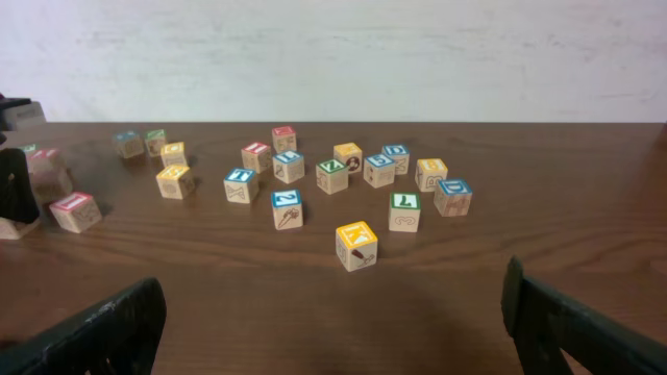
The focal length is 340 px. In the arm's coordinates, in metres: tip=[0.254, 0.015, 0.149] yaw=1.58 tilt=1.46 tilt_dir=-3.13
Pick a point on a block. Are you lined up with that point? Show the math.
Block: pixel (355, 235)
Spot straight below the gripper: below the image
Error right in the image ≈ 0.019 m
Error up in the image ≈ 0.180 m
Image right, in the arm's axes = (cos(yaw), sin(yaw)) = (cos(1.58), sin(1.58)) = (-0.009, 1.000)
Image up, in the arm's axes = (-sin(yaw), cos(yaw)) = (-1.000, -0.009)
Move = error right × image right + error up × image up = 0.019 × (-0.009, 1.000) + 0.180 × (-1.000, -0.009) = (-0.180, 0.017) m
New position = tip + move = (0.254, 0.015) + (-0.180, 0.017) = (0.074, 0.032) m
Distance to move = √((-0.180)² + 0.017²) = 0.181 m
Lined up (within 0.02 m)? 0.181 ≥ 0.02, so no
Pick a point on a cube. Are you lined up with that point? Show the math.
Cube: pixel (452, 198)
Spot straight below the gripper: below the image
Error right in the image ≈ 0.128 m
Error up in the image ≈ 0.247 m
Image right, in the arm's axes = (cos(yaw), sin(yaw)) = (cos(1.58), sin(1.58)) = (-0.009, 1.000)
Image up, in the arm's axes = (-sin(yaw), cos(yaw)) = (-1.000, -0.009)
Move = error right × image right + error up × image up = 0.128 × (-0.009, 1.000) + 0.247 × (-1.000, -0.009) = (-0.248, 0.126) m
New position = tip + move = (0.254, 0.015) + (-0.248, 0.126) = (0.006, 0.141) m
Distance to move = √((-0.248)² + 0.126²) = 0.278 m
Lined up (within 0.02 m)? 0.278 ≥ 0.02, so no
